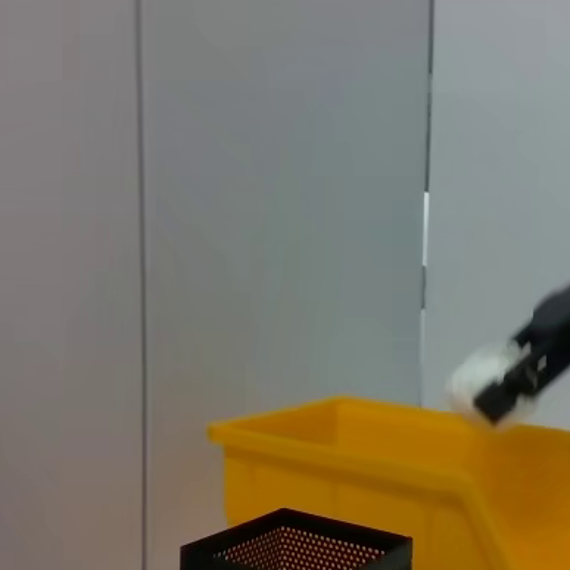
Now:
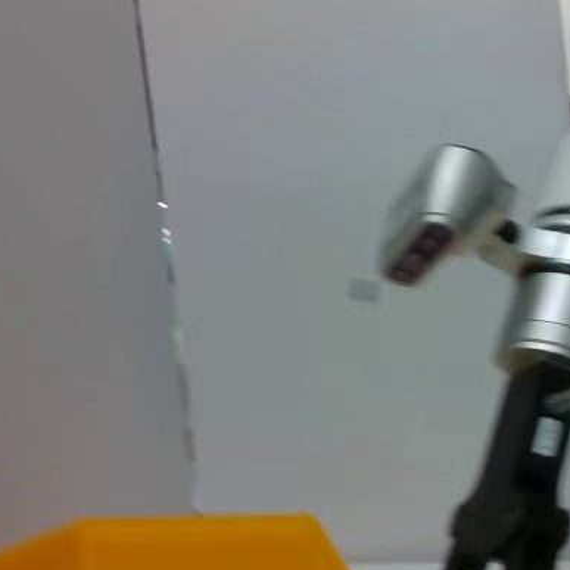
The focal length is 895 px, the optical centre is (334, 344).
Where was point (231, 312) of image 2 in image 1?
[489, 222]
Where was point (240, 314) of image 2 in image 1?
[497, 225]
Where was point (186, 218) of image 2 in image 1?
[459, 120]
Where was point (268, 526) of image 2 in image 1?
[532, 437]
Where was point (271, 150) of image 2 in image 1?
[563, 59]
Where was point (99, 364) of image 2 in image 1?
[361, 253]
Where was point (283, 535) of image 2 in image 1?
[546, 448]
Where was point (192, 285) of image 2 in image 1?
[453, 188]
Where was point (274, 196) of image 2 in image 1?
[556, 107]
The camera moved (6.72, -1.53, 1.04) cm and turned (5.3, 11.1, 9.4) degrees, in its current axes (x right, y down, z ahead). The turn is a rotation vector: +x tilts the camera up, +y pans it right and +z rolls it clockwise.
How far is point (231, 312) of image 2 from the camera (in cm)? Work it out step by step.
In image 1: (489, 222)
Lens distortion: small
With the camera's turn undone = (489, 222) rotated by (-5.3, -11.1, -9.4) degrees = (299, 297)
Disparity in x = 299 - 231 = 68 px
Pixels from centre = 299 - 334 = -35 px
Depth = (focal length * move right - pixels from centre * move ahead) / disparity = (895 * 6.72 - (-35) * 1.04) / 68 = (6014.4 - (-36.4)) / 68 = 6050.8 / 68 = 89.0 cm
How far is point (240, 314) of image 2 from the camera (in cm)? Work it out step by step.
In image 1: (497, 225)
Lens distortion: small
With the camera's turn undone = (497, 225) rotated by (-5.3, -11.1, -9.4) degrees = (308, 299)
Disparity in x = 308 - 240 = 68 px
Pixels from centre = 308 - 334 = -26 px
Depth = (focal length * move right - pixels from centre * move ahead) / disparity = (895 * 6.72 - (-26) * 1.04) / 68 = (6014.4 - (-27.04)) / 68 = 6041.44 / 68 = 88.8 cm
